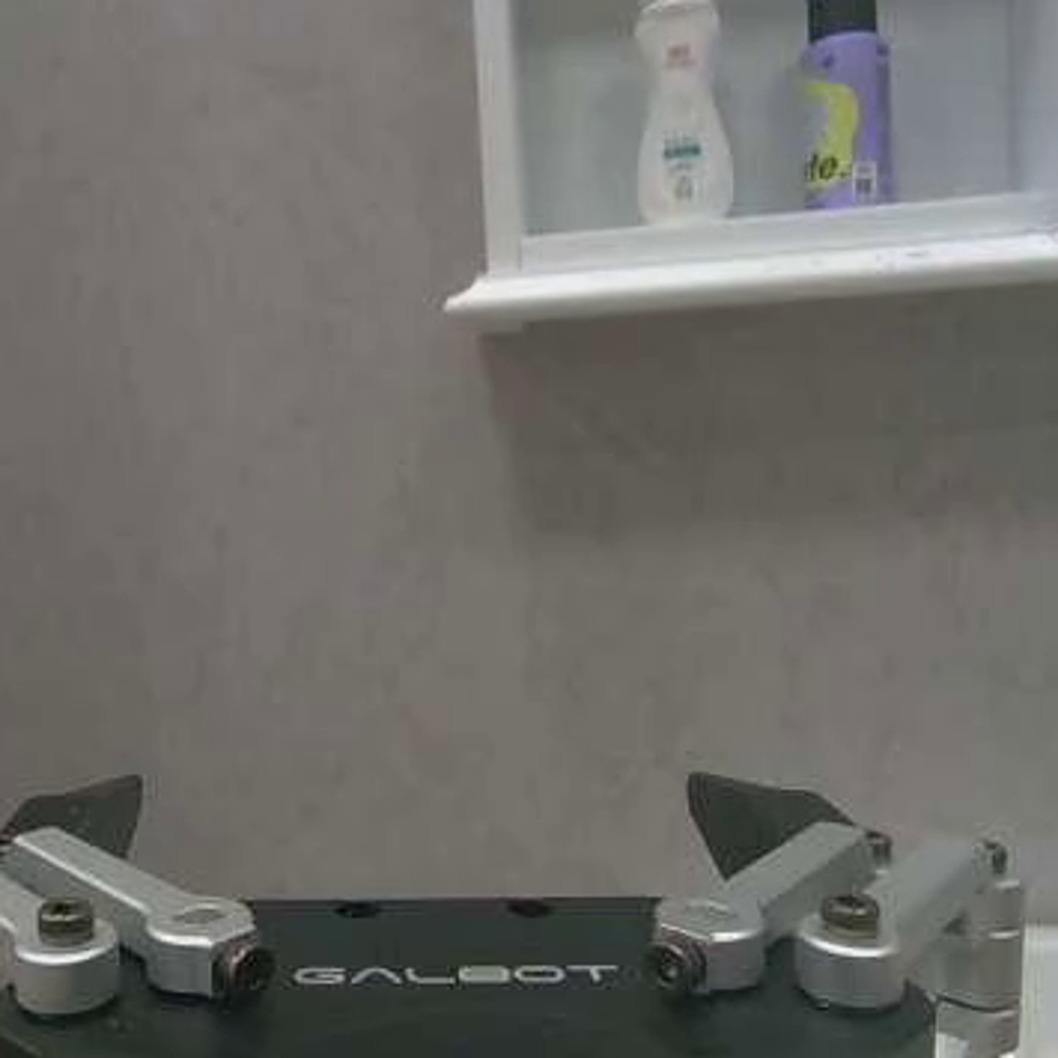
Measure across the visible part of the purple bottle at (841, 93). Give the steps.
Physical span ≈ 4.1 cm
Edges: (806, 94), (889, 92)
Apparent span = √((889 − 806)² + (94 − 92)²) = 83 px
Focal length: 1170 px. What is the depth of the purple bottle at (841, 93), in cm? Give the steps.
Distance = focal length × physical span ÷ apparent span = 1170 × 4.1 ÷ 83 = 57.8 cm
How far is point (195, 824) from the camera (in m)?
0.781
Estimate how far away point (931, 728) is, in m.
0.667
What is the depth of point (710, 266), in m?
0.572
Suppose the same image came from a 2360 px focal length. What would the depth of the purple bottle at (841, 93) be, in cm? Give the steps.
Distance = focal length × physical span ÷ apparent span = 2360 × 4.1 ÷ 83 = 116.6 cm
